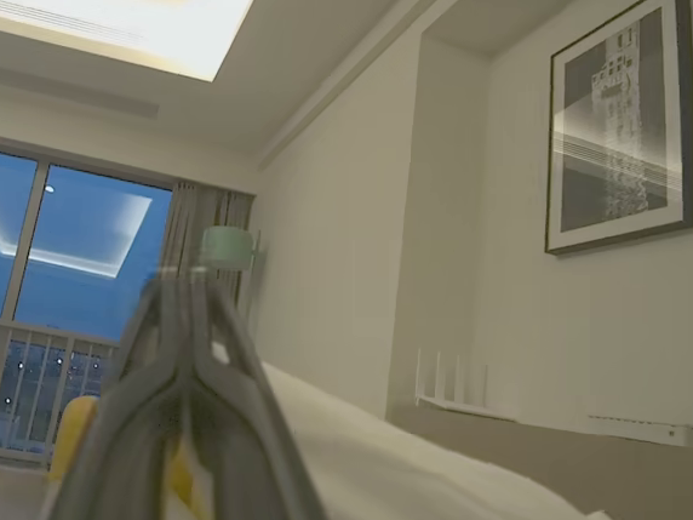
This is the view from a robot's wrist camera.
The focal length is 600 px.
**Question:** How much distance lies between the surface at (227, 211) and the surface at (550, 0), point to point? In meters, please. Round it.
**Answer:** Approximately 2.1m

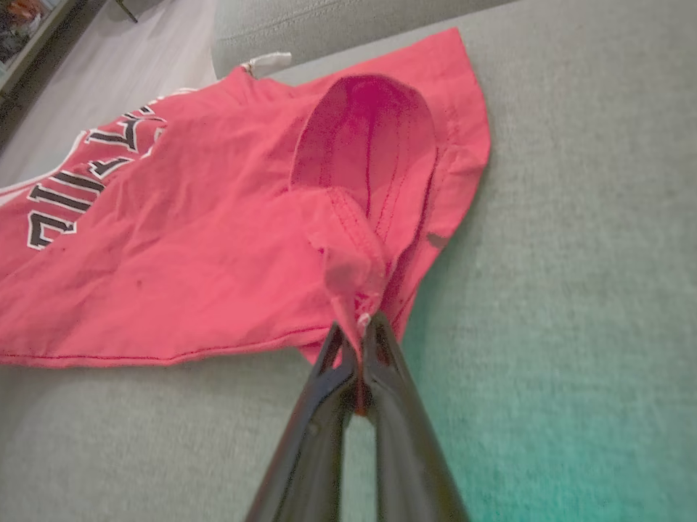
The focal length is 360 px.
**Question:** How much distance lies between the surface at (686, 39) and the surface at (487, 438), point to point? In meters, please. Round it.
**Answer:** Approximately 0.2m

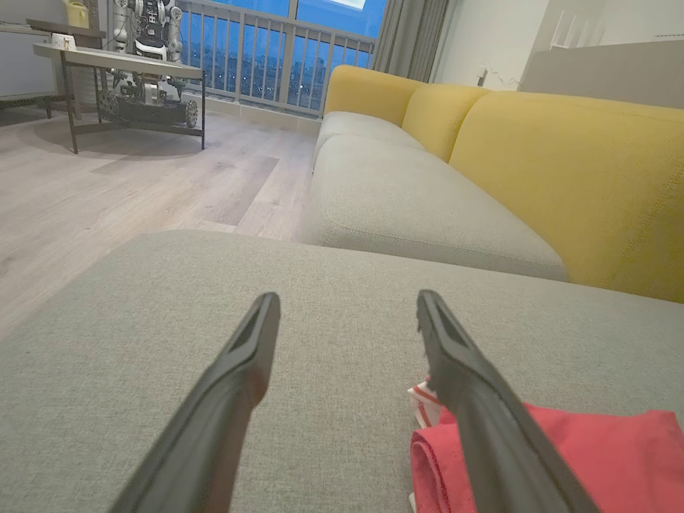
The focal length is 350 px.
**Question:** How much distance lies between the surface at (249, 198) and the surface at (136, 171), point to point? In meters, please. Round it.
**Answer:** Approximately 0.5m

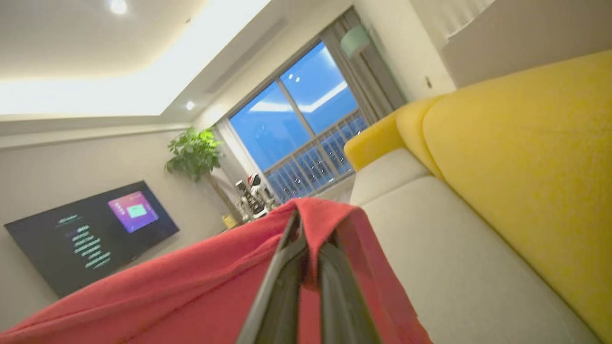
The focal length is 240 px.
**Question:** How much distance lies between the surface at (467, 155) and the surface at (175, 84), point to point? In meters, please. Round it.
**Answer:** Approximately 3.1m

